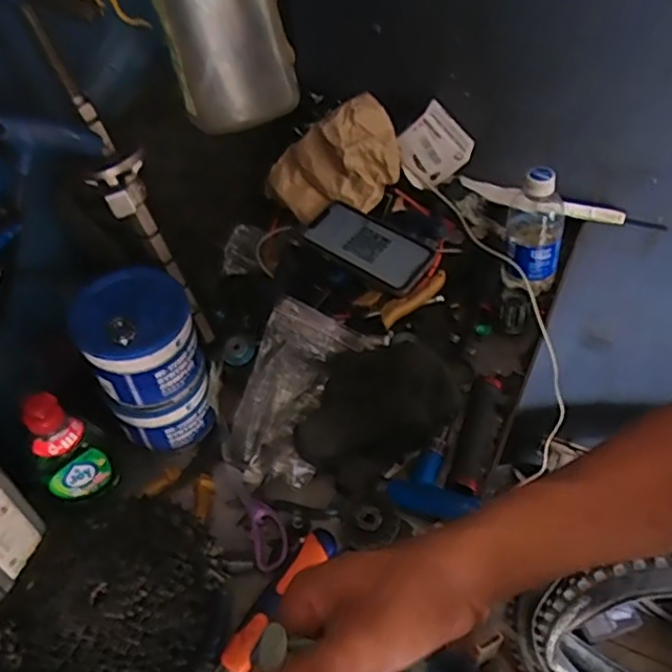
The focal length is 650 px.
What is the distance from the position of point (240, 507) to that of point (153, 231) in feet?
0.923

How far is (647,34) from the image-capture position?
0.661 metres

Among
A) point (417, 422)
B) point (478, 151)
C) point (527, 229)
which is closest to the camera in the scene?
point (417, 422)

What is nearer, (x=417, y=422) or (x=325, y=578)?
(x=325, y=578)

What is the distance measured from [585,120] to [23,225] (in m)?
0.651

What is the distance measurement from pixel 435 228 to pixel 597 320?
0.346 metres

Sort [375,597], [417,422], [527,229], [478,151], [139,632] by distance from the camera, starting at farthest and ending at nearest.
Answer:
1. [478,151]
2. [527,229]
3. [417,422]
4. [139,632]
5. [375,597]

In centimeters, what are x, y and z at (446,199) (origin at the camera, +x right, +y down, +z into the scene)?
(13.9, -17.2, 82.2)

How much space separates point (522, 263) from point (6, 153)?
1.760 ft

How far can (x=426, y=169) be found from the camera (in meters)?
0.848

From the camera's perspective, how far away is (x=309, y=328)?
66.1cm

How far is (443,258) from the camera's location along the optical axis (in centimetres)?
76.0

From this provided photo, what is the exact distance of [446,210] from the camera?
811 millimetres

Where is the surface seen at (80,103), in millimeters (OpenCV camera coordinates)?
(-202, -183, 513)

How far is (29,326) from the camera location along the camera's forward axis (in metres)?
0.617

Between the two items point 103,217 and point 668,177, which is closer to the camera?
point 103,217

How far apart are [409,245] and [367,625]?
50.2 centimetres

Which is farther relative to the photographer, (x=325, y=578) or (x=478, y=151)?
(x=478, y=151)

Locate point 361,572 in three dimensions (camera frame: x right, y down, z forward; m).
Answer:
(0.013, 0.119, 0.328)

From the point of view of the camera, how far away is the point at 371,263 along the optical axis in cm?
73.1

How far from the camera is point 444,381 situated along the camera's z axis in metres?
0.638

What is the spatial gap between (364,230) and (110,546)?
426 mm

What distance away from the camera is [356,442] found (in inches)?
25.15
